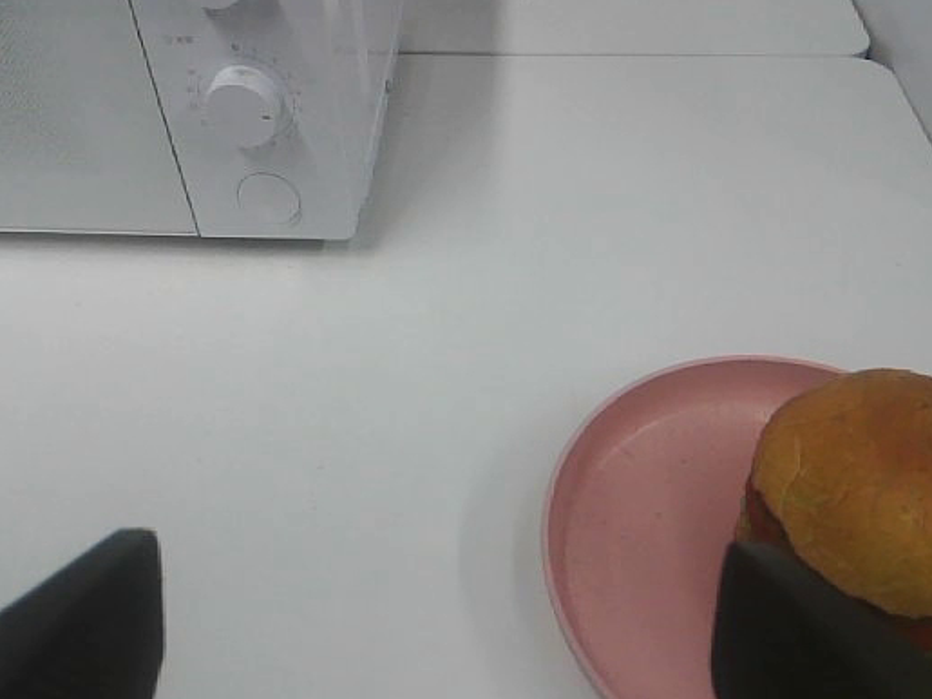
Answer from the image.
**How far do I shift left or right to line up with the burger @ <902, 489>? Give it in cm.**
right 14.2 centimetres

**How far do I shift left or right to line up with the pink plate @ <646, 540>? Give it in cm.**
right 9.0 centimetres

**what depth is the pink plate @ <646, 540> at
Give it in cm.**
approximately 38.8 centimetres

